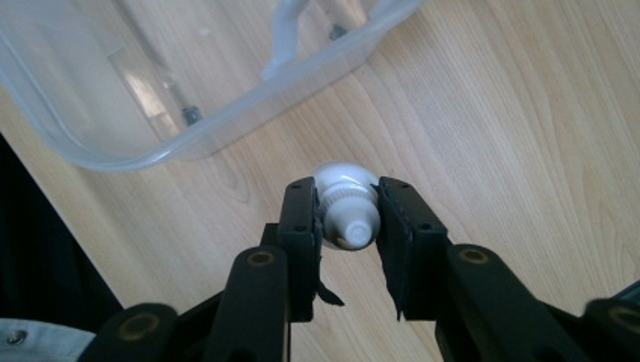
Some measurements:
Does the gap between the lens and the small white bottle seen at (346, 207) exceed 41 millimetres? Write 1 for yes and 0 for no.
Answer: 1
What depth does the camera see pixel (482, 236) at? Answer in millimeters.
Answer: 252 millimetres
Give me the range from the camera to pixel (224, 214). Answer in millimeters.
Answer: 238 millimetres
Where along the depth axis is pixel (82, 266), counting from the camera? Answer in millimeters.
Answer: 279 millimetres
If I drew a straight line from pixel (482, 236) to the small white bottle seen at (346, 207), how long would it be? Answer in millimeters.
Answer: 201 millimetres
Let me know the depth of pixel (446, 166). Answer in millimeters.
Answer: 247 millimetres
